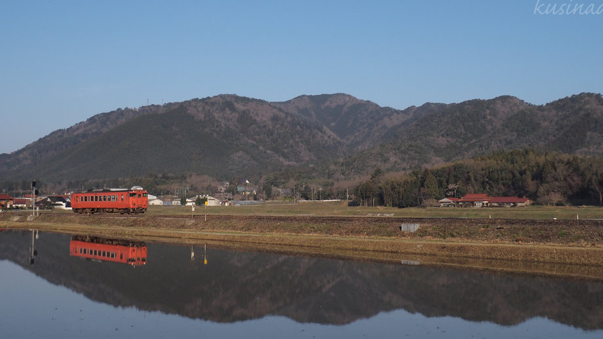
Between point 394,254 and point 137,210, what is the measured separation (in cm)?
4163

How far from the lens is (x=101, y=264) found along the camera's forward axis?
3383 centimetres

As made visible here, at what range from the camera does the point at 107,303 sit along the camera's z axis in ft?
75.2

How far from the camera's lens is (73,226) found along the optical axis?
60790 mm

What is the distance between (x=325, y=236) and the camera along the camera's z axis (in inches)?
1731

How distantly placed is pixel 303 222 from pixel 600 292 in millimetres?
28485

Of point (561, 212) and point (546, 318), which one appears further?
point (561, 212)

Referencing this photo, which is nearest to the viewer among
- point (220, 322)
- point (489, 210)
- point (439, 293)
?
point (220, 322)

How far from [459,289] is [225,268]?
1278 centimetres

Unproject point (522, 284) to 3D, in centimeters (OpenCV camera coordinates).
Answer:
(1032, 537, 2608)

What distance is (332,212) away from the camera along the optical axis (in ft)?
261

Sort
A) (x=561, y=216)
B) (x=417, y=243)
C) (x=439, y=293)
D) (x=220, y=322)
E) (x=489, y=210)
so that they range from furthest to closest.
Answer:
1. (x=489, y=210)
2. (x=561, y=216)
3. (x=417, y=243)
4. (x=439, y=293)
5. (x=220, y=322)

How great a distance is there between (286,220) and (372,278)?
24388 millimetres

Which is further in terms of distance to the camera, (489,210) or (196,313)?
(489,210)

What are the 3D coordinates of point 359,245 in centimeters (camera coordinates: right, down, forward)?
(411, 539, 3977)

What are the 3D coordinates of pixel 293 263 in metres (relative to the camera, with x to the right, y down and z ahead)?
(-0.45, 5.57, 32.99)

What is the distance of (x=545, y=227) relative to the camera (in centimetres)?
3726

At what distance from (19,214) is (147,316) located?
64821 mm

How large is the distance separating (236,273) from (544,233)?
67.2 feet

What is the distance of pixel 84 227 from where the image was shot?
59.1 m

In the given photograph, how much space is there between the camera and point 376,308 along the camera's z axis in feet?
72.2

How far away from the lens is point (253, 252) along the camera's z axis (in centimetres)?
3761

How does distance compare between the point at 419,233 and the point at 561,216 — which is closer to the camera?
the point at 419,233
